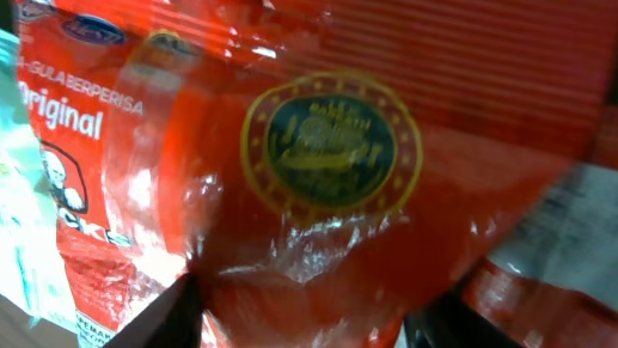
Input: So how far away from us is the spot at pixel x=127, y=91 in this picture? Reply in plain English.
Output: The range from the camera to the spot at pixel x=127, y=91 is 7.8 cm.
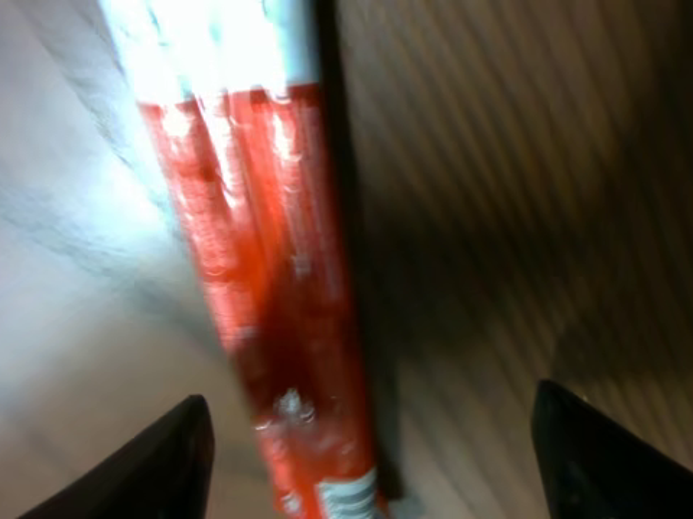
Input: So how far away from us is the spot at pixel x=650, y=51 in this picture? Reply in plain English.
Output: The range from the camera to the spot at pixel x=650, y=51 is 7.2 cm.
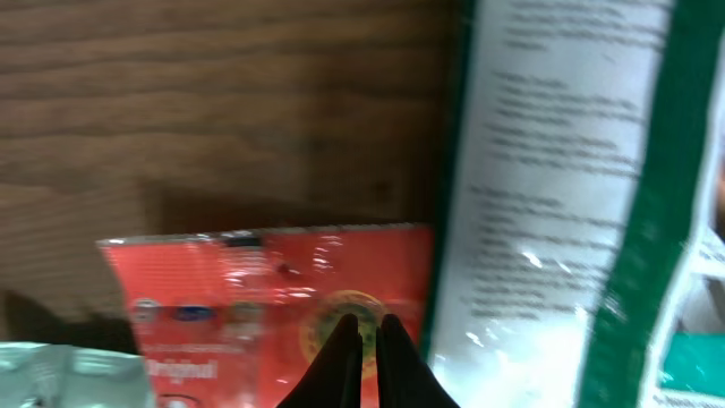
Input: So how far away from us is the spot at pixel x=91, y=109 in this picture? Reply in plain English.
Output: The range from the camera to the spot at pixel x=91, y=109 is 13.9 cm.
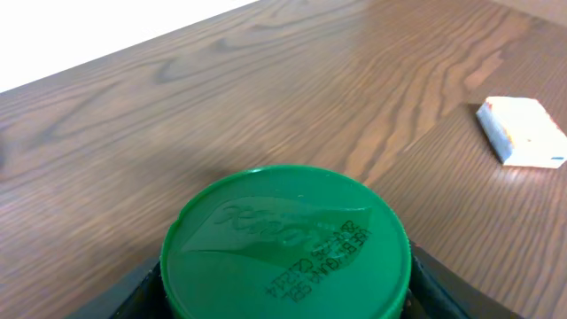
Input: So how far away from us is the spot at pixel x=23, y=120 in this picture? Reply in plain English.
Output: The range from the camera to the spot at pixel x=23, y=120 is 30.2 cm.
